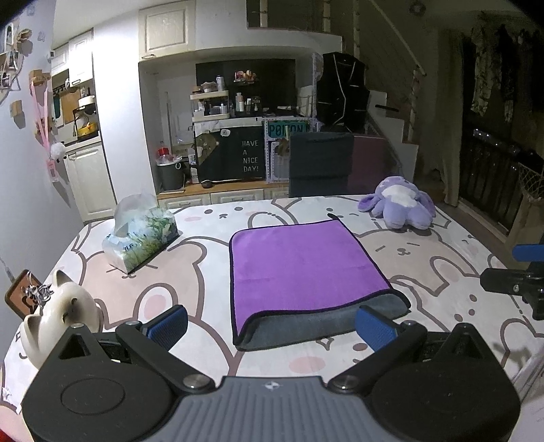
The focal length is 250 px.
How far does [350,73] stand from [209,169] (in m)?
1.496

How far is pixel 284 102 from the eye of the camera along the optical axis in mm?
2165

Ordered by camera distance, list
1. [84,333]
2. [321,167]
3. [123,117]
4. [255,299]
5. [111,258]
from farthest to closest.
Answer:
1. [123,117]
2. [321,167]
3. [111,258]
4. [255,299]
5. [84,333]

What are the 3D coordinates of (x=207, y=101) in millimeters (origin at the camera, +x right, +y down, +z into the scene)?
(-547, -1259, 1869)

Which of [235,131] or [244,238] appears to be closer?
[244,238]

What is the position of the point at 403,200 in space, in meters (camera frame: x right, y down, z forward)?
(0.357, -0.130, 0.610)

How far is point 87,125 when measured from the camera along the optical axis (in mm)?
1638

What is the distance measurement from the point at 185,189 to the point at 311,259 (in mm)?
1957

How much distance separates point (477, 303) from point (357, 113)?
78.07 inches

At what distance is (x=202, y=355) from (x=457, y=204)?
10.601 feet

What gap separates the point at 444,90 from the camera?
80.35 inches

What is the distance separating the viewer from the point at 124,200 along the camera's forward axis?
471 millimetres

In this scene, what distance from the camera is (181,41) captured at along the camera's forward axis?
4.497ft

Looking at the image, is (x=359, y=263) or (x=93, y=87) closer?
(x=359, y=263)

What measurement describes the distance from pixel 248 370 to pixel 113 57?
234.2cm

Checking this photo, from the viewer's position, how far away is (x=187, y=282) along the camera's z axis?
18.26 inches

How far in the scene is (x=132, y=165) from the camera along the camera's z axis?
1.902 metres

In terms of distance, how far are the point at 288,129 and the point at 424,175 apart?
1931mm

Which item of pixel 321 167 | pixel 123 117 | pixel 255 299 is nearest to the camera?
pixel 255 299

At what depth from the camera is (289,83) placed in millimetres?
2068

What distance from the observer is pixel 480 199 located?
85.11 inches

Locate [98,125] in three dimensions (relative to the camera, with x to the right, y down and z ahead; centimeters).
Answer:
(-156.0, -111.0, 169.8)

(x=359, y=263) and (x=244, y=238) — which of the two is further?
(x=244, y=238)
